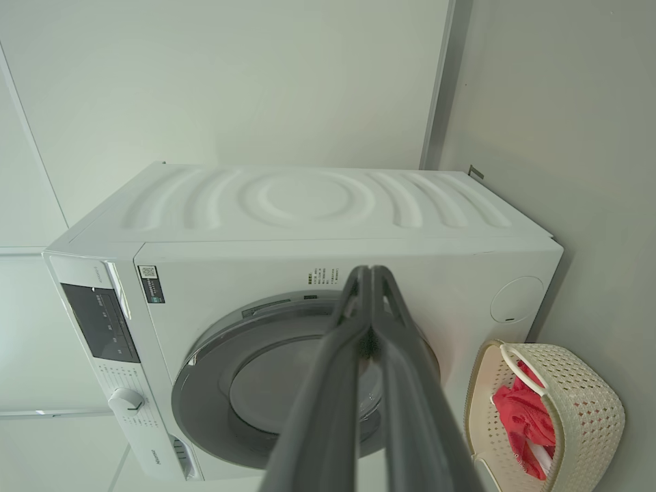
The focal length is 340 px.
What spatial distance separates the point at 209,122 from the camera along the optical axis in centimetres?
91.4

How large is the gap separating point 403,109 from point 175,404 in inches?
33.46

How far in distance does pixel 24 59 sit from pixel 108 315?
2.327ft

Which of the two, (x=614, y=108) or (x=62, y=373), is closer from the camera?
(x=614, y=108)

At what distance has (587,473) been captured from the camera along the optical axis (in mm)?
373

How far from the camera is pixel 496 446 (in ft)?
1.88

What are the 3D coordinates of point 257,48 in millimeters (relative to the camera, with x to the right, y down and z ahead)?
(-162, -460, 835)

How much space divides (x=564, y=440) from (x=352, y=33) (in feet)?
2.95

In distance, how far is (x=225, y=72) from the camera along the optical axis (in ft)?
2.82

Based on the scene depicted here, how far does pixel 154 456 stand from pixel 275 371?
13.89 inches

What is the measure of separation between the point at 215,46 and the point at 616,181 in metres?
0.85

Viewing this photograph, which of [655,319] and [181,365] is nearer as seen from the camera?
[655,319]

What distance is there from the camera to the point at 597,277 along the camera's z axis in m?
0.47

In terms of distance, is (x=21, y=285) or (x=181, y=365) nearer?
(x=181, y=365)

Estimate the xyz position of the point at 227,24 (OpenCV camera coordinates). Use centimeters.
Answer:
(-22.4, -49.8, 81.2)

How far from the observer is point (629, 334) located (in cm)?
41.8

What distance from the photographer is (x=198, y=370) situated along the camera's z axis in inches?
20.37

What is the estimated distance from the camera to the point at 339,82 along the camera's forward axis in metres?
0.87

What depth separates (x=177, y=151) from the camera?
3.101 ft

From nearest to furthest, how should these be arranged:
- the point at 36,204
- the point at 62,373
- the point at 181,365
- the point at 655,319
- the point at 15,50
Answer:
the point at 655,319
the point at 181,365
the point at 15,50
the point at 36,204
the point at 62,373

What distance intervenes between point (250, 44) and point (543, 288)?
0.82m

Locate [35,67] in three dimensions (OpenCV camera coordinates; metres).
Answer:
(-0.678, -0.414, 0.839)

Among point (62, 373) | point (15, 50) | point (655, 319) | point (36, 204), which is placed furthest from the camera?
point (62, 373)
